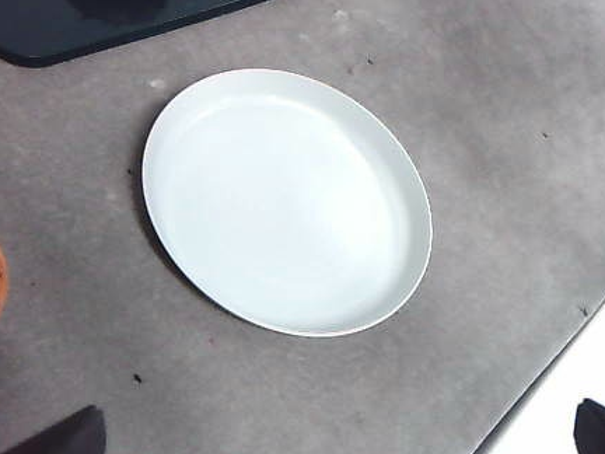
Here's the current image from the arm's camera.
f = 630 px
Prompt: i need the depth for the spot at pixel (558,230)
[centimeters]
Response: 49.3 centimeters

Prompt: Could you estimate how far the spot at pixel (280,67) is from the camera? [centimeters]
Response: 46.4 centimeters

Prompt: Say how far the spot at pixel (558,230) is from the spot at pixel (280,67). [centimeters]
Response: 24.7 centimeters

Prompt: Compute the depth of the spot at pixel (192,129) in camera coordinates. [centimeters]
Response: 40.1 centimeters

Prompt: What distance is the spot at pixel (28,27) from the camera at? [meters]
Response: 0.394 meters

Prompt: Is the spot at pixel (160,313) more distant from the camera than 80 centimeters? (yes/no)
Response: no

